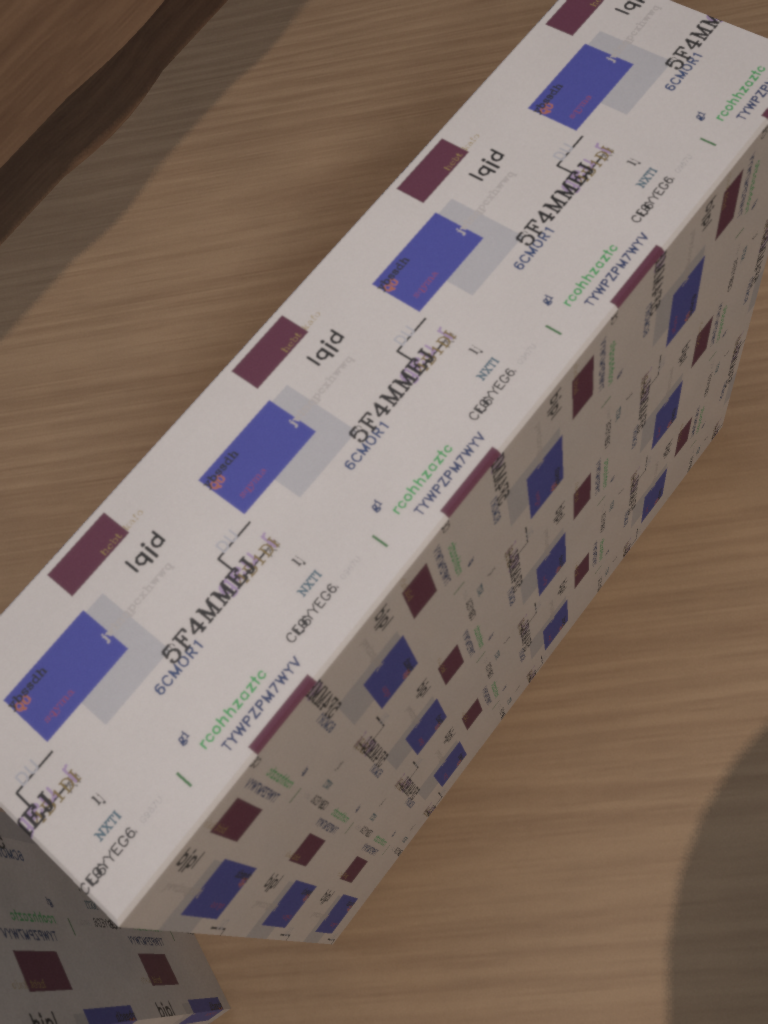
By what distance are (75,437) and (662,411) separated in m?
0.23

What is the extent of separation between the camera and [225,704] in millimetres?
178

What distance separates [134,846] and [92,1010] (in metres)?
0.08

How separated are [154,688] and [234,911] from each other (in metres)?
0.06

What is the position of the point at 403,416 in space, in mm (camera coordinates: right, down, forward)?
(4, -18, 195)

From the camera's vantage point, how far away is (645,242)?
201 mm

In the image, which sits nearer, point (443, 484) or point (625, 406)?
point (443, 484)

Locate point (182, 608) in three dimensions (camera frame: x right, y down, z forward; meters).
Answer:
(-0.037, 0.018, 0.187)

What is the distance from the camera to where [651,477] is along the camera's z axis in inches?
12.17

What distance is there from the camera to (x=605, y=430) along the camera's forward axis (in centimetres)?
23.8

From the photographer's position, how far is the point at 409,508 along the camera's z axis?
7.36 inches

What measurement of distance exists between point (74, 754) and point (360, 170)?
0.32 metres

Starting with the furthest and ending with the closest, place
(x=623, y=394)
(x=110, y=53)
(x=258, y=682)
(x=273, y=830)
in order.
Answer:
1. (x=110, y=53)
2. (x=623, y=394)
3. (x=273, y=830)
4. (x=258, y=682)

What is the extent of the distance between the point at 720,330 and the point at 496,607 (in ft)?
0.33

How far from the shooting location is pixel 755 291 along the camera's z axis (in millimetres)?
283

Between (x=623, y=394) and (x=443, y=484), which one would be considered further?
(x=623, y=394)

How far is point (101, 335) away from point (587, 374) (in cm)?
27.1

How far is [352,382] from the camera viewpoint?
20.0cm

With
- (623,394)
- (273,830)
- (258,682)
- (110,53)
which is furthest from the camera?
(110,53)

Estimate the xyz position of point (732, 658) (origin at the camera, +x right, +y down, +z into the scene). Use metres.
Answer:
(0.111, 0.046, 0.327)

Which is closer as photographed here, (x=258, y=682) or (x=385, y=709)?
(x=258, y=682)

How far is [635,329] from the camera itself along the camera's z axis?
0.21 meters

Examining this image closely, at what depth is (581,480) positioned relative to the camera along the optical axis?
0.25 meters
